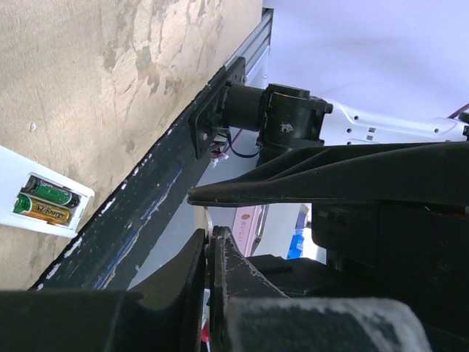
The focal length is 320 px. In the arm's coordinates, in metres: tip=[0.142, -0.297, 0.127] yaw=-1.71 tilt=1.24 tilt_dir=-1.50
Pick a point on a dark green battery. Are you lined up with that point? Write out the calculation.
Dark green battery: pixel (39, 187)
Where the gripper would land if lowered straight down: (213, 230)
Error right in the picture ≈ -0.002 m
Error up in the picture ≈ -0.001 m
Picture right, in the arm's axes = (cos(yaw), sin(yaw)) = (cos(-1.71), sin(-1.71)) = (-0.139, -0.990)
Picture up, in the arm's axes = (-sin(yaw), cos(yaw)) = (0.990, -0.139)
Move = error right × picture right + error up × picture up = -0.002 × (-0.139, -0.990) + (-0.001) × (0.990, -0.139) = (-0.001, 0.002) m
Goal = tip + move = (0.142, -0.297) + (-0.001, 0.002) = (0.141, -0.295) m
Length of the move = √((-0.001)² + 0.002²) = 0.002 m
Lined up (within 0.02 m)? 0.002 < 0.02, so yes
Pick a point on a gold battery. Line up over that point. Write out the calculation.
Gold battery: pixel (30, 207)
Where the gripper would land if lowered straight down: (213, 230)
Error right in the picture ≈ -0.011 m
Error up in the picture ≈ -0.009 m (measured parallel to the ground, though from here the point appears above the landing spot)
Picture right, in the arm's axes = (cos(yaw), sin(yaw)) = (cos(-1.71), sin(-1.71)) = (-0.139, -0.990)
Picture up, in the arm's axes = (-sin(yaw), cos(yaw)) = (0.990, -0.139)
Move = error right × picture right + error up × picture up = -0.011 × (-0.139, -0.990) + (-0.009) × (0.990, -0.139) = (-0.007, 0.012) m
Goal = tip + move = (0.142, -0.297) + (-0.007, 0.012) = (0.135, -0.285) m
Length of the move = √((-0.007)² + 0.012²) = 0.014 m
Lined up before moving (within 0.02 m)? 0.014 < 0.02, so yes
